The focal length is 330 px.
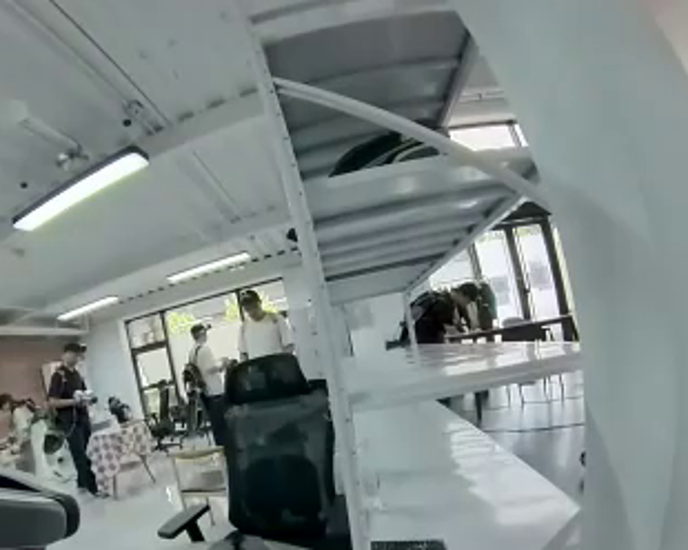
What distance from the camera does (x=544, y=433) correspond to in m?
2.258

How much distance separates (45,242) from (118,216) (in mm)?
940

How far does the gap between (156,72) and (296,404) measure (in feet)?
6.918

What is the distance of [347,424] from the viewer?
0.558m

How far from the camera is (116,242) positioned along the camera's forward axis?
348.8cm

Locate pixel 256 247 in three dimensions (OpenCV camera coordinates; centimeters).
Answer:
(-118.9, -41.6, 465.2)

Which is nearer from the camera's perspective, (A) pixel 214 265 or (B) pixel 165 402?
(B) pixel 165 402

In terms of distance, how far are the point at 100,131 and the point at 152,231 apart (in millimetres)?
1769

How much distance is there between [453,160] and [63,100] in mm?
2296

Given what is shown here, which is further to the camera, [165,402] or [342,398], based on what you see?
[165,402]

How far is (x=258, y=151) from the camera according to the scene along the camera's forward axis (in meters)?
3.007

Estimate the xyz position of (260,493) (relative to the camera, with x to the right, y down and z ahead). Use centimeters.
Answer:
(-29.4, 84.7, 109.1)

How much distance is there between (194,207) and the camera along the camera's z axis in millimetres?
3491

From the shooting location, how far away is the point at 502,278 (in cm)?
526.0

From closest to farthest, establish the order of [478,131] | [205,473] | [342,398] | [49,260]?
[342,398] → [205,473] → [49,260] → [478,131]

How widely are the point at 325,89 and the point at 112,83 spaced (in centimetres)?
161.6

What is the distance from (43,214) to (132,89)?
1126 millimetres

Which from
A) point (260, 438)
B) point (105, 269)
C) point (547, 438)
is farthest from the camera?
point (105, 269)

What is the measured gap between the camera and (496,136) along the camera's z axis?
4710 mm

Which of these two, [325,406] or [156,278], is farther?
[156,278]

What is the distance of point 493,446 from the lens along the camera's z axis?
4.031ft

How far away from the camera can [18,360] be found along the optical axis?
3306 millimetres

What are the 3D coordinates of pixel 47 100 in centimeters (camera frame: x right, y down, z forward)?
(-168.3, -124.5, 156.6)
